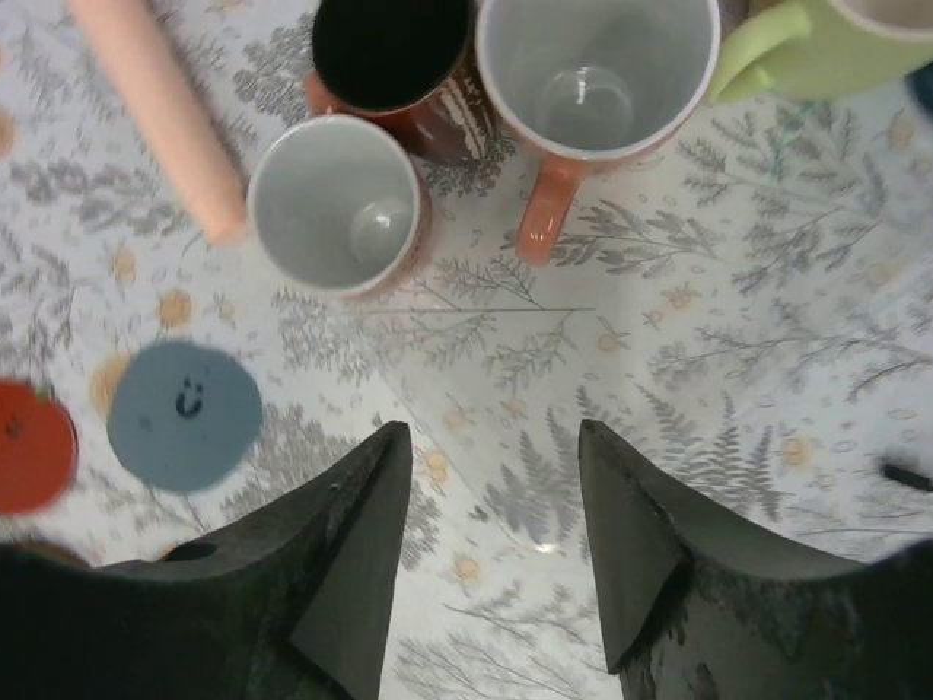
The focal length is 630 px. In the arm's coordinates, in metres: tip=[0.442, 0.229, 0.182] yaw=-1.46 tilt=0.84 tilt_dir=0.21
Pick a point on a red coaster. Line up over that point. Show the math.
Red coaster: at (3, 438)
Where the gripper would land: (535, 379)
Error right in the image ≈ -0.300 m
Error up in the image ≈ -0.033 m
Image right, in the arm's axes = (cos(yaw), sin(yaw)) = (cos(-1.46), sin(-1.46)) = (0.111, -0.994)
Image up, in the arm's axes = (-sin(yaw), cos(yaw)) = (0.994, 0.111)
Move = error right × image right + error up × image up = -0.300 × (0.111, -0.994) + (-0.033) × (0.994, 0.111) = (-0.066, 0.295) m
Goal = tip + move = (0.442, 0.229) + (-0.066, 0.295) = (0.376, 0.524) m
Distance to move = √((-0.066)² + 0.295²) = 0.302 m
Already lined up (within 0.02 m)? 0.302 ≥ 0.02, so no
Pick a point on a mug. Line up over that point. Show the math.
Mug: at (596, 66)
Where the gripper would land: (535, 379)
Error right in the image ≈ 0.031 m
Error up in the image ≈ 0.153 m
Image right, in the arm's axes = (cos(yaw), sin(yaw)) = (cos(-1.46), sin(-1.46)) = (0.111, -0.994)
Image up, in the arm's axes = (-sin(yaw), cos(yaw)) = (0.994, 0.111)
Move = error right × image right + error up × image up = 0.031 × (0.111, -0.994) + 0.153 × (0.994, 0.111) = (0.156, -0.014) m
Goal = tip + move = (0.442, 0.229) + (0.156, -0.014) = (0.598, 0.215) m
Distance to move = √(0.156² + (-0.014)²) = 0.157 m
Already lined up (within 0.02 m)? 0.157 ≥ 0.02, so no
